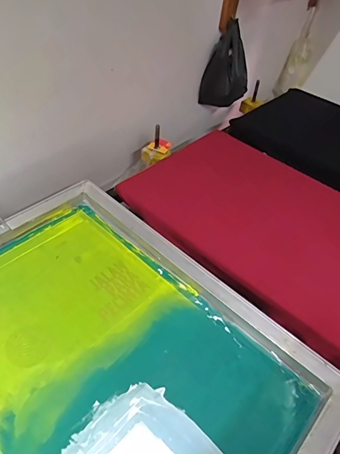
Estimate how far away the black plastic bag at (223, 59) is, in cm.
107.8
